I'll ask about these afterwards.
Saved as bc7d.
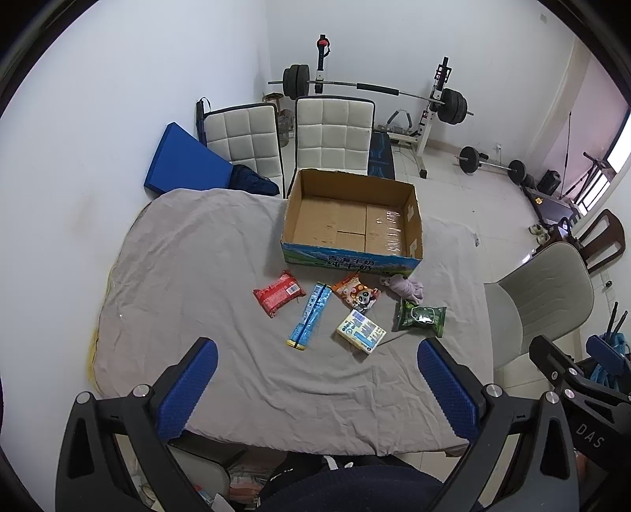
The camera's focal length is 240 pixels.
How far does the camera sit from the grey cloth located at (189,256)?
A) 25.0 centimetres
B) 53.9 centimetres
B
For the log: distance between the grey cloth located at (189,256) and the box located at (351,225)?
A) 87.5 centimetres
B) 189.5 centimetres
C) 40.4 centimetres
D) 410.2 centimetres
C
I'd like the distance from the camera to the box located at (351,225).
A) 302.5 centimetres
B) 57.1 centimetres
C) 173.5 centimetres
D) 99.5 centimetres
B
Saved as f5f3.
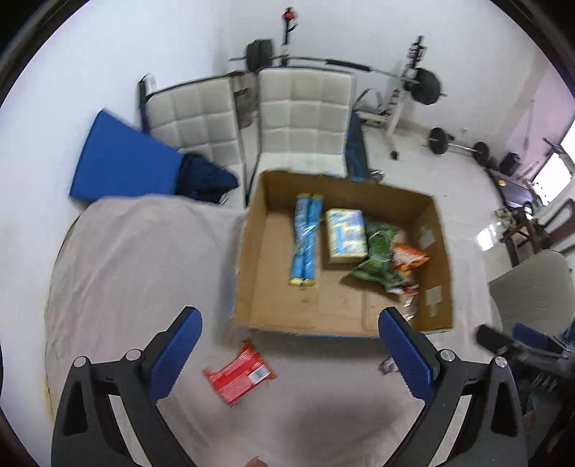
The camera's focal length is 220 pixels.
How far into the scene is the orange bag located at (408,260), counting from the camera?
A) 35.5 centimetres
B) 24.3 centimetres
A
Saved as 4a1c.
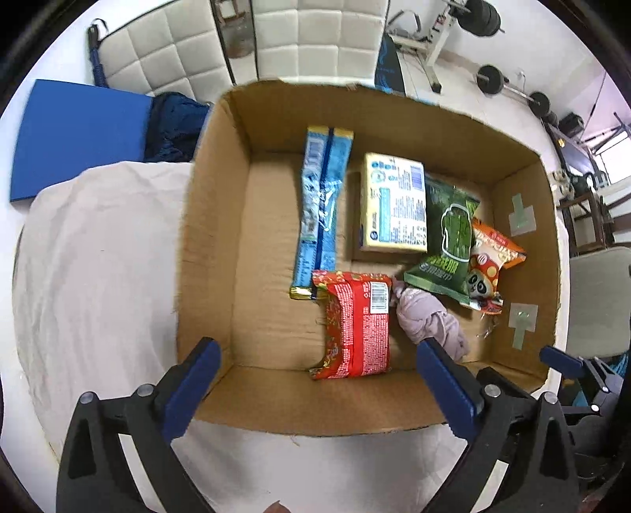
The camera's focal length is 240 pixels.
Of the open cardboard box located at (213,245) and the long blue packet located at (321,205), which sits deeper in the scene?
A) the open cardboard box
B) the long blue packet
B
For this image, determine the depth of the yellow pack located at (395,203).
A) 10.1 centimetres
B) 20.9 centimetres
B
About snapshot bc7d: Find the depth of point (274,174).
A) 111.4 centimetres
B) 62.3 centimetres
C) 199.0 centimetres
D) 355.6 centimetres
A
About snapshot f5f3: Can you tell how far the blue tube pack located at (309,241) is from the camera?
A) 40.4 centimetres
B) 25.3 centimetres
A
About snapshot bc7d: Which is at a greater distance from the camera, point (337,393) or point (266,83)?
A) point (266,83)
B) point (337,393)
A
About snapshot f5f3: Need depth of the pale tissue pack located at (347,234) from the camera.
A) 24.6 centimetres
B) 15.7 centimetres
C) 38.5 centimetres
C
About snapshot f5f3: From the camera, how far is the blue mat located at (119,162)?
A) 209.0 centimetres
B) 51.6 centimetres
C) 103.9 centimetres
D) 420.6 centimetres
B
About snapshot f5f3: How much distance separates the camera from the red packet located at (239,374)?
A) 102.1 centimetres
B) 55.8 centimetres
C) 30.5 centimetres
C
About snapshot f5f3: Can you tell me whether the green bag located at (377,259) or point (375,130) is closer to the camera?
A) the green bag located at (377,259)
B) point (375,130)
A
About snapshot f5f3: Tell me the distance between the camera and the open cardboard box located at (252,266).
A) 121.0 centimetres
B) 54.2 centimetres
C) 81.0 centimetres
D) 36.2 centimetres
D
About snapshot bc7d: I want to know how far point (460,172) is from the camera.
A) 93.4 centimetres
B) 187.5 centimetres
B
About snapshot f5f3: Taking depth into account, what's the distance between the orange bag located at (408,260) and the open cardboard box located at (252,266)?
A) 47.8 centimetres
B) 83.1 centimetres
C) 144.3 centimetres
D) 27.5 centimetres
D
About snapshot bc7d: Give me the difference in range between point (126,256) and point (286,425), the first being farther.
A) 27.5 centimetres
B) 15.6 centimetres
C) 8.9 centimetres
B
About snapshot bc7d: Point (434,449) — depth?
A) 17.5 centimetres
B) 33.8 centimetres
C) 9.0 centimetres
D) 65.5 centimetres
B
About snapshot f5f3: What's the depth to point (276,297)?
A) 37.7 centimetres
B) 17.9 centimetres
A
